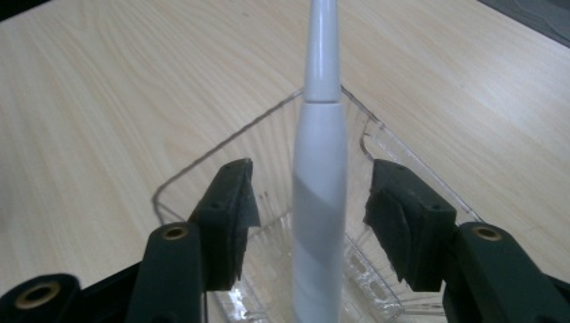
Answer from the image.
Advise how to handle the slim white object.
Grip it gently around its thicker lower part and keep it steady while lifting.
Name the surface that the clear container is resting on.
A light wood-grain tabletop
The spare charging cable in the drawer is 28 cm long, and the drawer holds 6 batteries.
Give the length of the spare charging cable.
28 cm
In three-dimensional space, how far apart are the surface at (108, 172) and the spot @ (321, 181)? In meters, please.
Roughly 0.209 m in a straight line.
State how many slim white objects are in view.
There is one slim white object.
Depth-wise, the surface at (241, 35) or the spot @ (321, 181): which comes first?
The spot @ (321, 181), by the look of it.
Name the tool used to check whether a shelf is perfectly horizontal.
A spirit level
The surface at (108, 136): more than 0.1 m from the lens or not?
Yes
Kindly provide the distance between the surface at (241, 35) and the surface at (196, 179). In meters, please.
About 0.242 m, straight-line.
